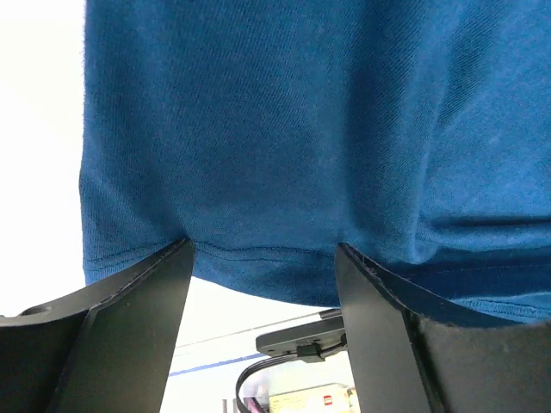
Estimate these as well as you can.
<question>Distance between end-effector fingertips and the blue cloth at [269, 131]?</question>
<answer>64 millimeters</answer>
